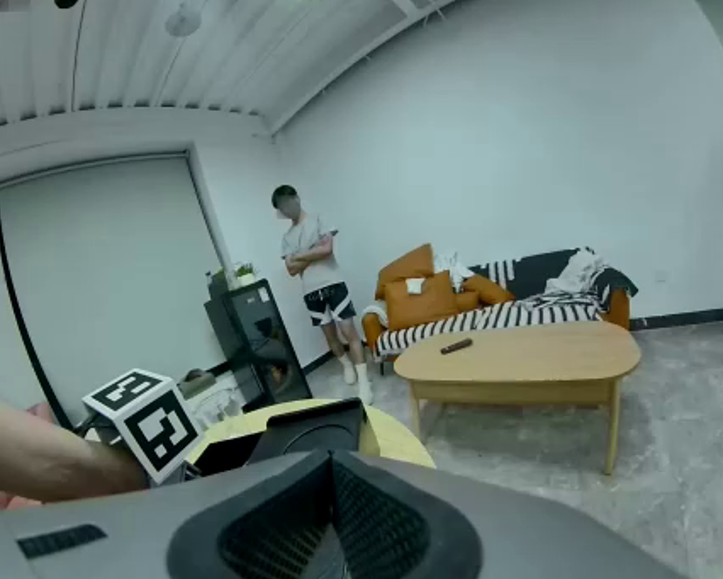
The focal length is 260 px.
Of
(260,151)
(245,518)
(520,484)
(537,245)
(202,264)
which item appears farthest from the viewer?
(260,151)

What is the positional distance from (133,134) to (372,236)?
233.7 centimetres

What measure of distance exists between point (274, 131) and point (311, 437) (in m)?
3.214

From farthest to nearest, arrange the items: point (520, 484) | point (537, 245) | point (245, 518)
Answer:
1. point (537, 245)
2. point (520, 484)
3. point (245, 518)

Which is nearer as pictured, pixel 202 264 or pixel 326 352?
pixel 202 264

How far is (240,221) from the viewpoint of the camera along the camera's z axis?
88.53 inches

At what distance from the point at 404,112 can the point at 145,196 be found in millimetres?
2342

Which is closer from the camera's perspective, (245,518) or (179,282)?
(245,518)

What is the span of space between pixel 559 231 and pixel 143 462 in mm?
2263

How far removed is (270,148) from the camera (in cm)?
267.5

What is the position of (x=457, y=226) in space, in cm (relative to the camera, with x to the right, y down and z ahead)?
(77.8, -51.5, 205.4)

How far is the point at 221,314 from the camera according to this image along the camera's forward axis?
161.4 centimetres

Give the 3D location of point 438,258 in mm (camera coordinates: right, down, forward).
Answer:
(631, -254, 2095)

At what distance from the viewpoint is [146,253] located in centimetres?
172.5

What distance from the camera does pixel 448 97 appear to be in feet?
5.874

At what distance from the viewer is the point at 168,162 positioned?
196.4cm

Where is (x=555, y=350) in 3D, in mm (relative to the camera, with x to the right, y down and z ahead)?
(750, 210, 859)

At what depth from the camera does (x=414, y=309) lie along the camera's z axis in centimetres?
186.7

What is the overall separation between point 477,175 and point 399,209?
70.7 centimetres

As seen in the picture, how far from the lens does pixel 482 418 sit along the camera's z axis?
1227mm

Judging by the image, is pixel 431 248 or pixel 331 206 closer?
pixel 431 248

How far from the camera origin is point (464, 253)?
2072mm

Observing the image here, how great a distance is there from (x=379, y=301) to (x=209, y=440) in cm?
175.8
